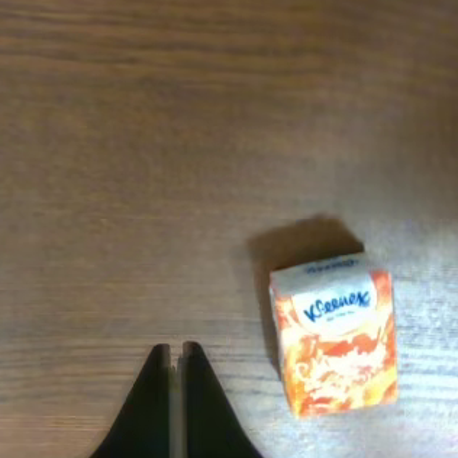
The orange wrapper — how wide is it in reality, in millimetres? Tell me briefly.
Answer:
About 53 millimetres, judging by the image.
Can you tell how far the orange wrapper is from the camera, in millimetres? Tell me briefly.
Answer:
212 millimetres.
